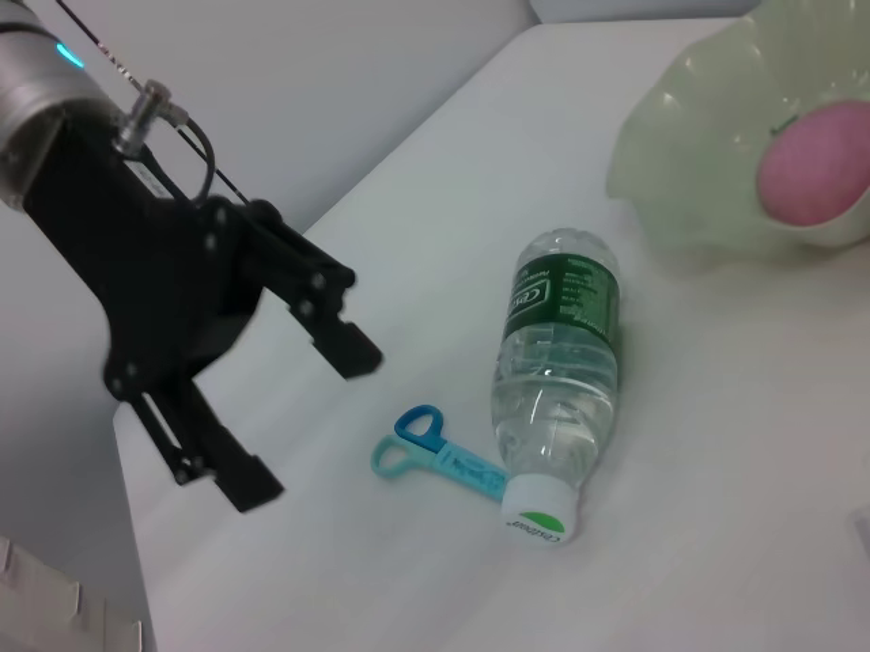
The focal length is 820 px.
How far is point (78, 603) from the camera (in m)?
1.59
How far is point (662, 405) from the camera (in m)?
0.40
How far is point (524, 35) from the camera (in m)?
0.87
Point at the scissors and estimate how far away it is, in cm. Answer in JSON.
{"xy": [430, 451], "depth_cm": 46.8}
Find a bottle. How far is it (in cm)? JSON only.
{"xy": [553, 386], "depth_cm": 37.6}
